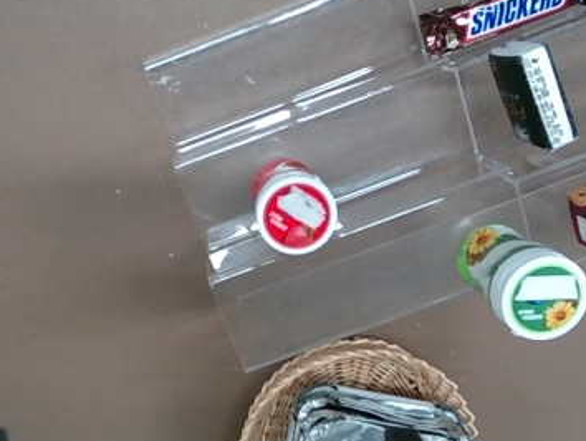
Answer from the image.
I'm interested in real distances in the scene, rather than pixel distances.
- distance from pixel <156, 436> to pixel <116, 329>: 0.12 metres
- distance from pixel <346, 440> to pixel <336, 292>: 0.15 metres
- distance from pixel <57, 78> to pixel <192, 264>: 0.20 metres
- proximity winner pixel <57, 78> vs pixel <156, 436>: Pixel <57, 78>
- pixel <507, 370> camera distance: 0.66 metres
